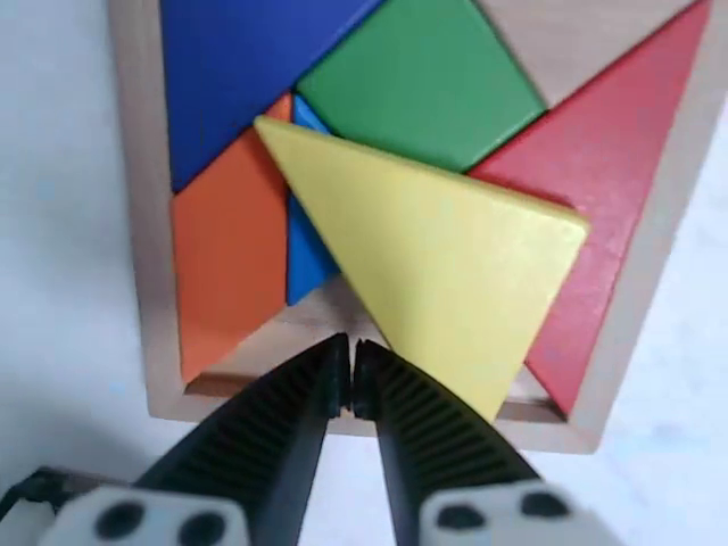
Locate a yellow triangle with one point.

column 444, row 274

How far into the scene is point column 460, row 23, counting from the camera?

3.8 in

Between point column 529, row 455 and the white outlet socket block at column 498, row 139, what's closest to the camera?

Not found

